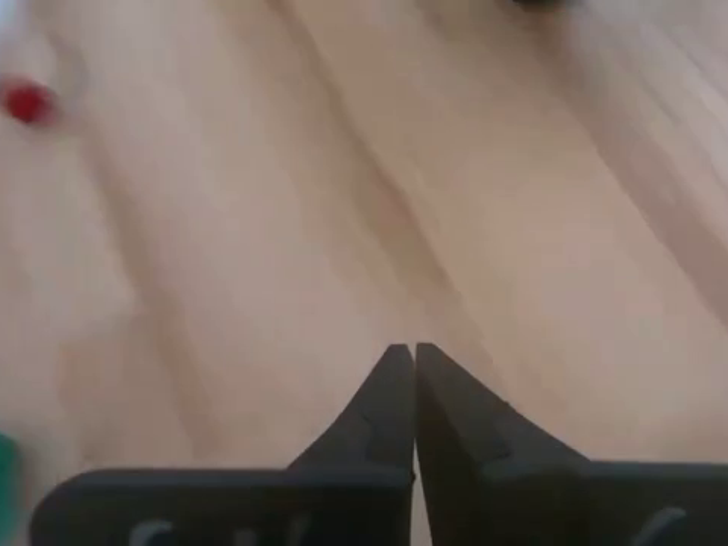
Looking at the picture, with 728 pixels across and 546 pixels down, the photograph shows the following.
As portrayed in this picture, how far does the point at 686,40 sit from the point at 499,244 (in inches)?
7.16

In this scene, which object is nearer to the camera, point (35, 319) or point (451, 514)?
point (451, 514)

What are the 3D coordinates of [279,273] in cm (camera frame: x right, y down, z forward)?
(-4.2, 0.0, 24.5)

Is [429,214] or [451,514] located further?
[429,214]

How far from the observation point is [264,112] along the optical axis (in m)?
0.274

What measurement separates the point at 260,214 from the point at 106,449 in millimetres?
130

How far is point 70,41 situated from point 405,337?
0.857ft

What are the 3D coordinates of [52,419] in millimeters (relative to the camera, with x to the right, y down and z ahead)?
(-142, 67, 223)

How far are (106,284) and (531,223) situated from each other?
0.216m

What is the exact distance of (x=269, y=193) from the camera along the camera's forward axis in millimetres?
258

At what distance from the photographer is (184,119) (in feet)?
0.894

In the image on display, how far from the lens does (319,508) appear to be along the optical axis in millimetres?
35

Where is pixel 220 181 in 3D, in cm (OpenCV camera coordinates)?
(-7.6, -4.9, 26.1)

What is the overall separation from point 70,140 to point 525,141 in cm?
24.9

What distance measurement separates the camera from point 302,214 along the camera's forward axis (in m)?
0.255

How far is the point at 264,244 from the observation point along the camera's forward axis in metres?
0.250

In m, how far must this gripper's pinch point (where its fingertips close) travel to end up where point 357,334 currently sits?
0.128

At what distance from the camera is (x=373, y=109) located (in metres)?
0.275

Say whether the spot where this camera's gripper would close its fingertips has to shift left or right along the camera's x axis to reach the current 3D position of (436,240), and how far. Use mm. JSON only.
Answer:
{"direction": "right", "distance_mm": 26}

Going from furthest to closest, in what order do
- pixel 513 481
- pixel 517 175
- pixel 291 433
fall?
1. pixel 517 175
2. pixel 291 433
3. pixel 513 481

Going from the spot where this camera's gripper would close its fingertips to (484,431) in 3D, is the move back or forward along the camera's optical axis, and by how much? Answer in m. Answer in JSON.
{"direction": "back", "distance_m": 0.043}

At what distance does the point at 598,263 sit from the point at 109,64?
11.50 inches

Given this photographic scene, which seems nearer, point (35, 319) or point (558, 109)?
point (35, 319)

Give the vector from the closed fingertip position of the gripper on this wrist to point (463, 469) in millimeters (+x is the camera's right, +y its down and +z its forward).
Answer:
(2, 7, -43)

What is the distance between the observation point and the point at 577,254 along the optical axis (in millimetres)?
249

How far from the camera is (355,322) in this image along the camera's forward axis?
0.237 meters

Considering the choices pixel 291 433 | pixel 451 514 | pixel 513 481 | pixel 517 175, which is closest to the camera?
pixel 513 481
